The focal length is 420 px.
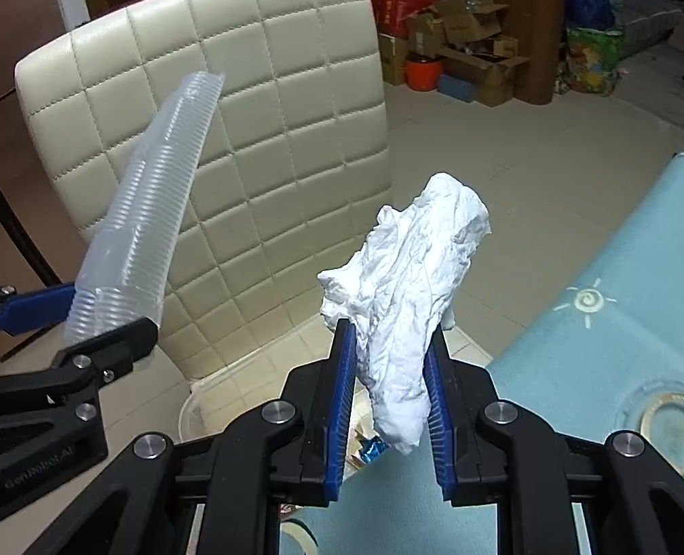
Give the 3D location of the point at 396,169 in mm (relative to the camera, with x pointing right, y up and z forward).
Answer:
(218, 437, 1639)

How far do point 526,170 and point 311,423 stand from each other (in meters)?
1.710

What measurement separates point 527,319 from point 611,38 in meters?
1.819

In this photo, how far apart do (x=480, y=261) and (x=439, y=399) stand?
126.4 cm

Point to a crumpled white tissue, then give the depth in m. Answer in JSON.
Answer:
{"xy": [413, 289], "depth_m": 0.116}

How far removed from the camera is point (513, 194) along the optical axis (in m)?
1.463

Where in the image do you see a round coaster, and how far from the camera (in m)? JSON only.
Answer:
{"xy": [674, 427], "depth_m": 0.187}

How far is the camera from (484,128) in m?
1.776

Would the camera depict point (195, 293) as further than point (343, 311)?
Yes

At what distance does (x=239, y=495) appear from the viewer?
6.0cm

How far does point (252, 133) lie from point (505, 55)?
6.065ft

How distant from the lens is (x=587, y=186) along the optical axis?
4.732 ft

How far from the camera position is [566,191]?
4.707 feet

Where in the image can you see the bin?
(196,410)

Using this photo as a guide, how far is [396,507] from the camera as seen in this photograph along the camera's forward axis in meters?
0.198

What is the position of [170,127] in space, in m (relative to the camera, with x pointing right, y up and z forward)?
(-0.090, 0.075, 0.194)

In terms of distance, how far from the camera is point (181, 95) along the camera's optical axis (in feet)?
0.664

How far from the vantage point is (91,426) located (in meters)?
0.099

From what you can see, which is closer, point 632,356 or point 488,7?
point 632,356

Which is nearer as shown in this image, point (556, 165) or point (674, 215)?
point (674, 215)
